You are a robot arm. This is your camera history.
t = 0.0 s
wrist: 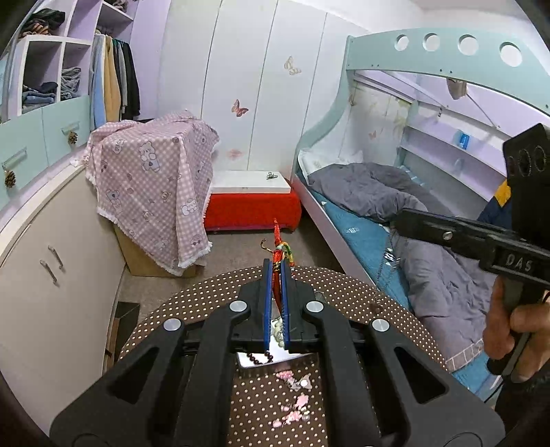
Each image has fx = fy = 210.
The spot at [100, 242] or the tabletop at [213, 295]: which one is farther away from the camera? the spot at [100, 242]
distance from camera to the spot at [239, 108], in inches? 54.3 inches
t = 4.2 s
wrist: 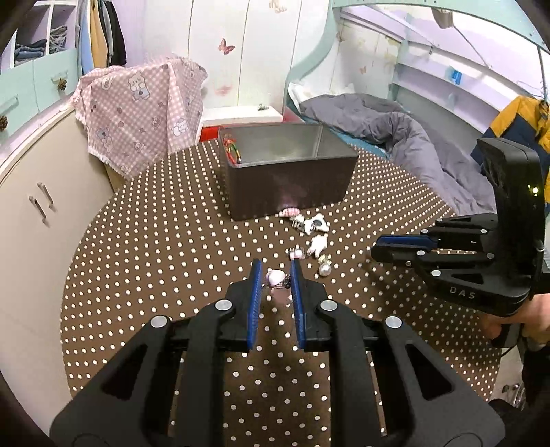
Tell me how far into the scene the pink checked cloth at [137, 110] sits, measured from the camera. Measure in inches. 26.8 inches
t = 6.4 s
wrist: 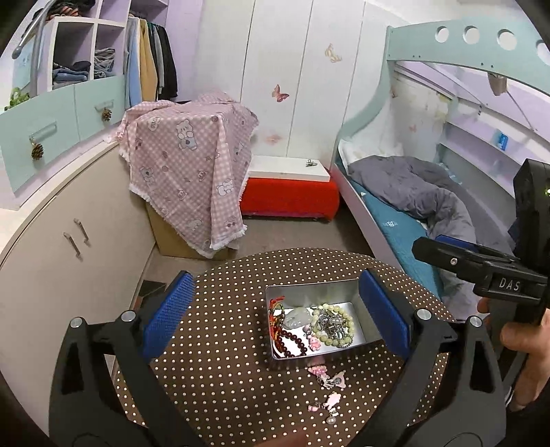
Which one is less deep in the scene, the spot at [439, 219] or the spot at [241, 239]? the spot at [439, 219]
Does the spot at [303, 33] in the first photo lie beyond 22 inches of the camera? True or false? true
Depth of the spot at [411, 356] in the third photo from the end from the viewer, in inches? 1.7 inches
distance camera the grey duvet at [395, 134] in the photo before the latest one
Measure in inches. 37.8 inches
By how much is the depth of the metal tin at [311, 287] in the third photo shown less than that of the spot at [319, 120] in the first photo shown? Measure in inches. 51.7 inches
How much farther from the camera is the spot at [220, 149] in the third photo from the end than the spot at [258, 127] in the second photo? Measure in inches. 49.7 inches
